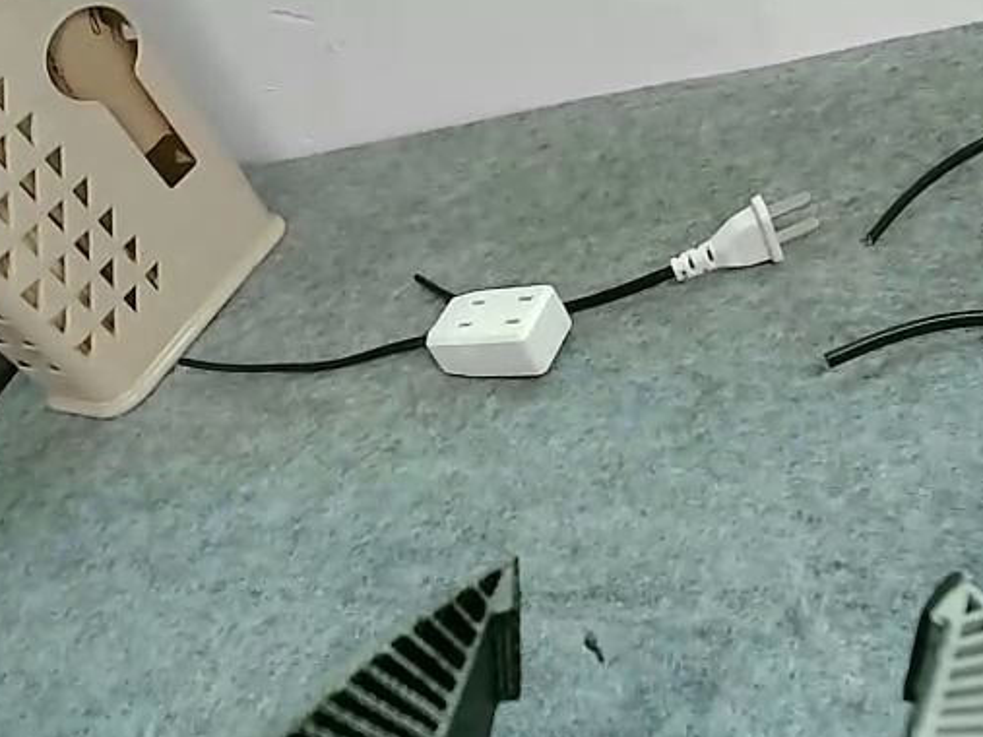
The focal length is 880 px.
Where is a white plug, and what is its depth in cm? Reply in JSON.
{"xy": [508, 330], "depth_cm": 28.9}
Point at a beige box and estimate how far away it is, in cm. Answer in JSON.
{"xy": [103, 224], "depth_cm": 38.2}
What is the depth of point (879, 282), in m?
0.29
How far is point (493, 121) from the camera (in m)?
0.45
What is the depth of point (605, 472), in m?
0.27
